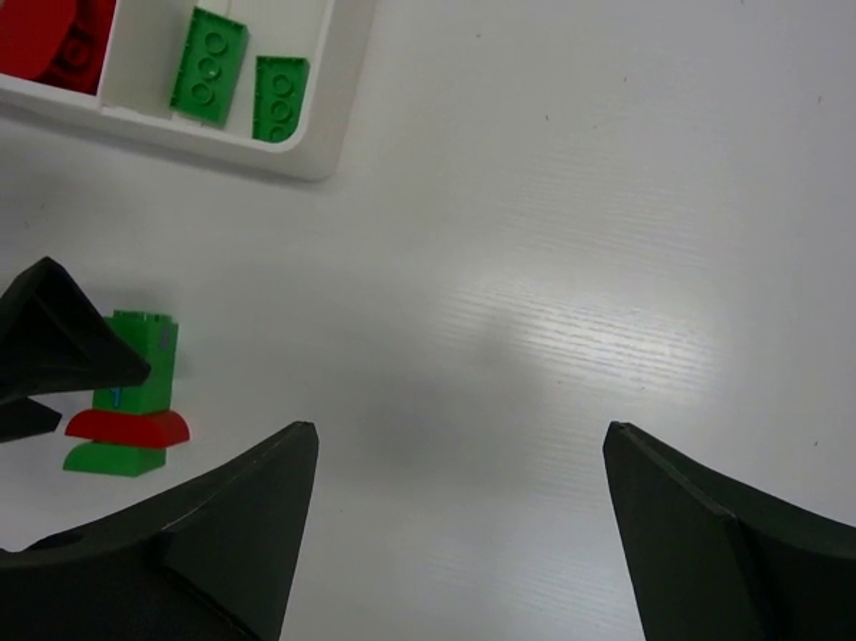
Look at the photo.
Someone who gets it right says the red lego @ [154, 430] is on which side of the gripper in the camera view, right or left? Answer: left
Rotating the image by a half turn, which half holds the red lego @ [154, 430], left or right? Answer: right
